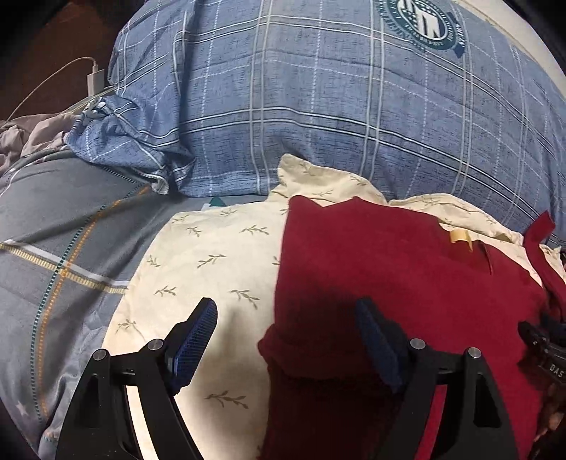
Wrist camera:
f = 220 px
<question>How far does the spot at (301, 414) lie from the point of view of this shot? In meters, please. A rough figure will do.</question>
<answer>Around 0.09 m.</answer>
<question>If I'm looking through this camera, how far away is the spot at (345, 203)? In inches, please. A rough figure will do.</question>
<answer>Around 9 in.</answer>
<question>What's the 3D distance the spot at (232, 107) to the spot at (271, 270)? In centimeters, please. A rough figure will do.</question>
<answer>Around 21 cm.</answer>
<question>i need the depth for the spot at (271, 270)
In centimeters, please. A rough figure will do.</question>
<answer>Around 18 cm.</answer>
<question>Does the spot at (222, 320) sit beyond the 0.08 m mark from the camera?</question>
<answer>Yep.</answer>
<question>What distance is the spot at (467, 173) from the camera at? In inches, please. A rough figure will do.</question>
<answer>Around 9 in.</answer>
